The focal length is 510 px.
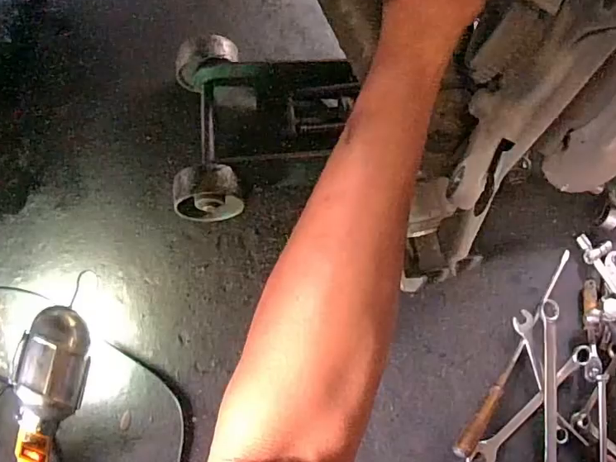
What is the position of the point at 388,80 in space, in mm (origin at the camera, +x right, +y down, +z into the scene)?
(41, -79, 258)

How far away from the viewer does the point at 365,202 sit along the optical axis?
263 millimetres

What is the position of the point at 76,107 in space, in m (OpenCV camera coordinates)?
(-0.356, -0.172, 0.699)

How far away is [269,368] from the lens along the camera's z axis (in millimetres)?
262

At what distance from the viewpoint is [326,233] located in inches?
10.55

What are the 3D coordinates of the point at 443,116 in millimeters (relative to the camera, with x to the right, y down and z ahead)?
(97, -83, 355)

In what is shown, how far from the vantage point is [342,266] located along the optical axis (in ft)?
0.864

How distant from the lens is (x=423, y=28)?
248 millimetres

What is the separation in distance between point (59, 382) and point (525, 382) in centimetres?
62.9

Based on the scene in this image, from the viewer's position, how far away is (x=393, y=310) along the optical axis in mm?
286

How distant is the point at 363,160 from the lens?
0.264 metres

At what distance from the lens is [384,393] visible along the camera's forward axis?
665 mm

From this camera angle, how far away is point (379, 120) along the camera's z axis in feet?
0.851
